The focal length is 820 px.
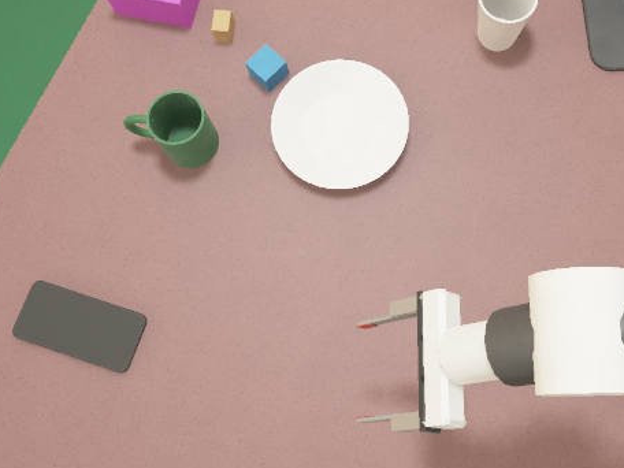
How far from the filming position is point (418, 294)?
71.6cm

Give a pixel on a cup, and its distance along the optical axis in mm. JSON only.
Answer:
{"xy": [505, 4], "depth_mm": 981}

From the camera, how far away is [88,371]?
0.960 metres

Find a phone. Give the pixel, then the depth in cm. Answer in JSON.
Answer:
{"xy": [80, 326], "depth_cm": 96.3}

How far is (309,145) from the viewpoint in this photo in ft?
3.256

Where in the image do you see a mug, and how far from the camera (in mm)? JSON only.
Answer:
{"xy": [178, 125], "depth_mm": 1012}

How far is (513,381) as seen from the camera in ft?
2.042

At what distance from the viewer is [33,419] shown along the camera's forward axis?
3.128 ft

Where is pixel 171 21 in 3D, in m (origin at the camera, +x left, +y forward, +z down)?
(0.179, 1.036, -0.271)

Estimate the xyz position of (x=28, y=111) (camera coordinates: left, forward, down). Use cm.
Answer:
(67.0, 196.8, -29.1)

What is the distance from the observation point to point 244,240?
978mm

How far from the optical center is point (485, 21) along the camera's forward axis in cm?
93.4

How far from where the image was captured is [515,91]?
0.991 metres

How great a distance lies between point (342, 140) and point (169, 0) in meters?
0.270
